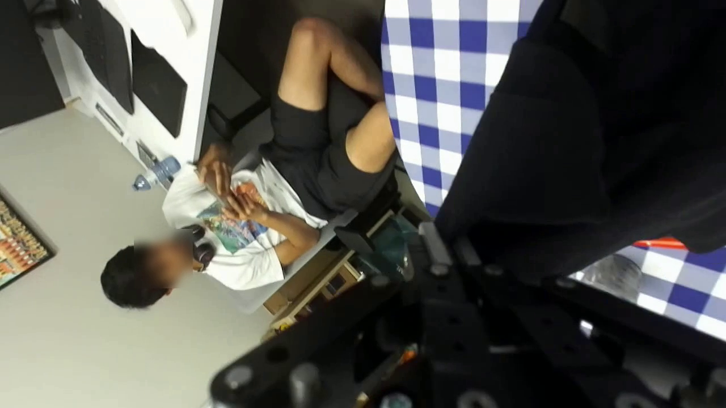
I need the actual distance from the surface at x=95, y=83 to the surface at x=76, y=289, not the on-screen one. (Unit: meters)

About 0.83 metres, straight-line.

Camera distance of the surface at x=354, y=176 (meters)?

About 1.28 metres from the camera.

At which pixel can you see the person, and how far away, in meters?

x=255, y=210, 1.33 metres

